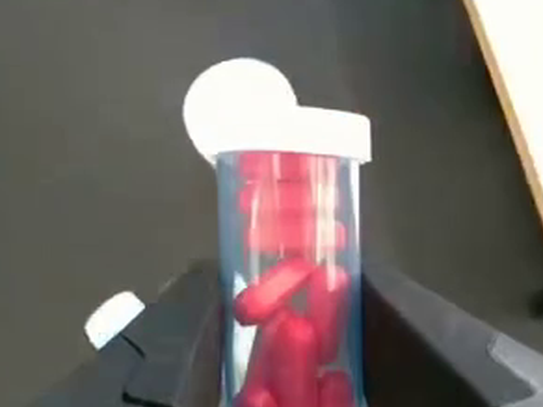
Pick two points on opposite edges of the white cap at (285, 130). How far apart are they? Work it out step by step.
Actual size ~ 2.4 cm
Edge pixels: (219, 127), (369, 136)
Size in the image = sqrt((369 - 219)**2 + (136 - 127)**2) = 150 px
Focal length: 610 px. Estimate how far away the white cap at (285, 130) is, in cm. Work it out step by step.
Depth = focal length * actual size / size in the image = 610 * 2.4 / 150 = 9.8 cm
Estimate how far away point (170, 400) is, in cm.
6.1
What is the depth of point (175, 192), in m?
0.31
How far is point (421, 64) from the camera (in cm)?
31.5
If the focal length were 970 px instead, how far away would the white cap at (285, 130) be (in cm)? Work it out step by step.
Depth = focal length * actual size / size in the image = 970 * 2.4 / 150 = 15.5 cm
